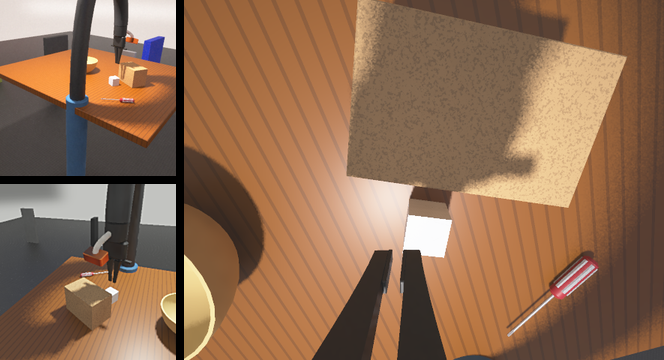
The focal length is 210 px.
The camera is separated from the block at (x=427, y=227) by 169 mm.
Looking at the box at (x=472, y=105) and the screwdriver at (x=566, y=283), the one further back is the screwdriver.
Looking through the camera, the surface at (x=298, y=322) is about 236 mm away.
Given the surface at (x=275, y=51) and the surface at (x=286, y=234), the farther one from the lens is the surface at (x=286, y=234).
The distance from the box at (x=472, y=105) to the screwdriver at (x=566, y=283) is 235 mm.
